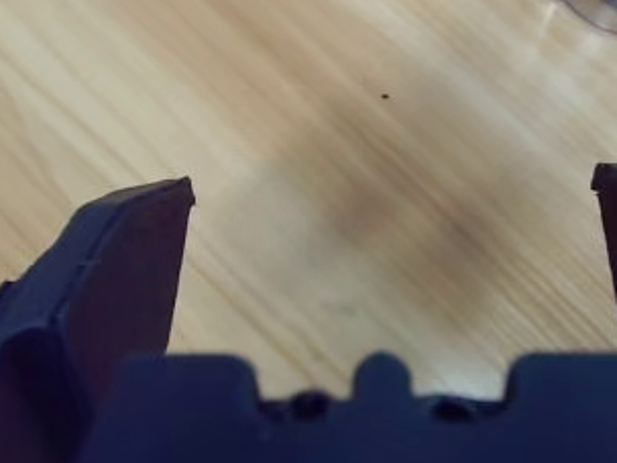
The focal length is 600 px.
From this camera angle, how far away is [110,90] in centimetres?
27.1

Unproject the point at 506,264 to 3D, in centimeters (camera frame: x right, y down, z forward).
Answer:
(7.9, 1.3, 23.7)

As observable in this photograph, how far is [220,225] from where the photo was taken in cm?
25.5

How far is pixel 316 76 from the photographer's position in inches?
10.24

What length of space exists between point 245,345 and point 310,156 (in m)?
0.081

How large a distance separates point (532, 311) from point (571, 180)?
0.185ft

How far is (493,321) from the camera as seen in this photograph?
0.234 metres

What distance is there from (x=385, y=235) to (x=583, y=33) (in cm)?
12.3

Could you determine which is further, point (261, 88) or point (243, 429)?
point (261, 88)

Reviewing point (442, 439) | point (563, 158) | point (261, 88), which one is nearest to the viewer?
point (442, 439)

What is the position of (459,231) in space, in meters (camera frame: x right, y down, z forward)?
(0.061, 0.000, 0.241)

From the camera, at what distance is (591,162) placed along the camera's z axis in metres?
0.239

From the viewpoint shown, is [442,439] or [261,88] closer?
[442,439]

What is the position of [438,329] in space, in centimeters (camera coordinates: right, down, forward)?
(5.1, 3.9, 23.6)

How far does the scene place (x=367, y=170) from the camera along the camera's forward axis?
25.1 centimetres

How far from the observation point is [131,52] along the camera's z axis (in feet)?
0.895

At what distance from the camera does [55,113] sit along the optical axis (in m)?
0.272

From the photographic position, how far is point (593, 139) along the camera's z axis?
0.240 metres

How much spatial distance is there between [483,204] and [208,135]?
0.119 meters

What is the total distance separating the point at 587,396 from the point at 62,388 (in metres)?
0.060

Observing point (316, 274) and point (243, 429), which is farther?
point (316, 274)

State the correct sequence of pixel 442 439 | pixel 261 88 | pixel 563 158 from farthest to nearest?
pixel 261 88
pixel 563 158
pixel 442 439

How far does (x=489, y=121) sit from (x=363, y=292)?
8.9 centimetres
